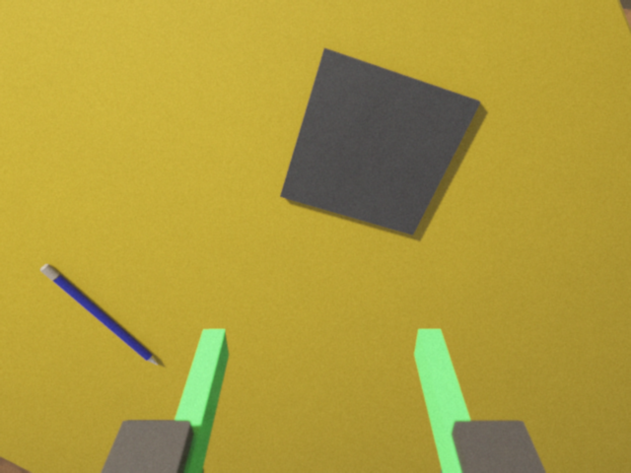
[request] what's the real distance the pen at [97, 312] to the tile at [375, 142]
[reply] approx. 27.3 centimeters
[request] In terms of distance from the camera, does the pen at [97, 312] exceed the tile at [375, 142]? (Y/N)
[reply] Y
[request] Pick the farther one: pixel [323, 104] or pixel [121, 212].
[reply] pixel [121, 212]
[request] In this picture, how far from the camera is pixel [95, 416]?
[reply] approx. 45.6 centimeters
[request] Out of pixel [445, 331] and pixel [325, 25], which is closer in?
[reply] pixel [325, 25]
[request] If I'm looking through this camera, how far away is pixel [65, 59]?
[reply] approx. 26.8 centimeters
